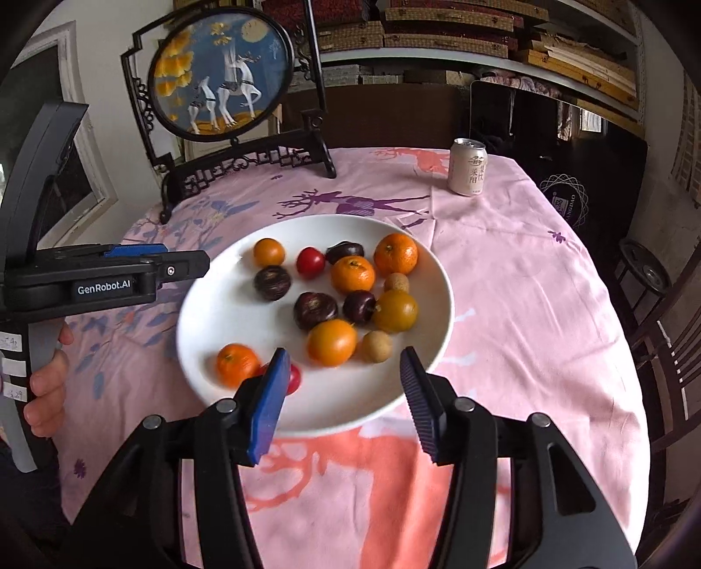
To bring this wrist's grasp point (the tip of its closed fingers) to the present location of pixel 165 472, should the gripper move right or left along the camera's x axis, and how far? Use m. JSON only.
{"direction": "left", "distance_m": 0.052}

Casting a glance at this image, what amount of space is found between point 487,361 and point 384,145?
3.634ft

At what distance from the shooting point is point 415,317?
217mm

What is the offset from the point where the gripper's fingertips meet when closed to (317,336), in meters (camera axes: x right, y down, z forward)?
(-0.023, 0.002, 0.071)

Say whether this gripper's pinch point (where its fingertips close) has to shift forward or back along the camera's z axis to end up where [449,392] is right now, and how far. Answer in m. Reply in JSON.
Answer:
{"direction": "back", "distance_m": 0.044}

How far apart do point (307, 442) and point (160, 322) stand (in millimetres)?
234

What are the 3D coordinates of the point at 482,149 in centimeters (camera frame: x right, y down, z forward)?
(21.8, -21.9, 35.4)

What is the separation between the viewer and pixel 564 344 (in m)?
0.19

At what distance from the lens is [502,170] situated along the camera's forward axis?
480mm

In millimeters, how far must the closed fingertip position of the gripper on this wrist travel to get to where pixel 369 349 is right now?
75

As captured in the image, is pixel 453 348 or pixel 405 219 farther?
pixel 405 219

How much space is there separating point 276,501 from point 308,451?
0.159 feet

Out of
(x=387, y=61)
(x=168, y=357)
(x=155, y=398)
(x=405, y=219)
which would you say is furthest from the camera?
(x=387, y=61)

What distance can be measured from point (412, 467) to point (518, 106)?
1210 millimetres

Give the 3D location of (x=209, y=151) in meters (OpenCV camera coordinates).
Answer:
(-0.762, -0.744, 1.219)

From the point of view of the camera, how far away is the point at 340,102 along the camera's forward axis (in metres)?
1.00

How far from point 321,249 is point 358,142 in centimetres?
98.4

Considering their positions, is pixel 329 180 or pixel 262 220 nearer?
pixel 262 220

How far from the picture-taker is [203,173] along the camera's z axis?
0.50m

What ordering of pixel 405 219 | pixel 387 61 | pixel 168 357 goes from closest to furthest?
pixel 168 357 < pixel 405 219 < pixel 387 61

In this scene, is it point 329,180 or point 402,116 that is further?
point 402,116

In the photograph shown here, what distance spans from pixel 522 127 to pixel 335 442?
121.7 cm

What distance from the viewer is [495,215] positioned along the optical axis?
13.52 inches

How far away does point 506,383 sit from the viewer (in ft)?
0.60

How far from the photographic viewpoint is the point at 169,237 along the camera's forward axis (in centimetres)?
42.4

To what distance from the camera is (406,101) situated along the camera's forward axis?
0.91 metres

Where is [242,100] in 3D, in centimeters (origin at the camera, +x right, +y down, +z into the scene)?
(-21.0, -37.4, 41.7)
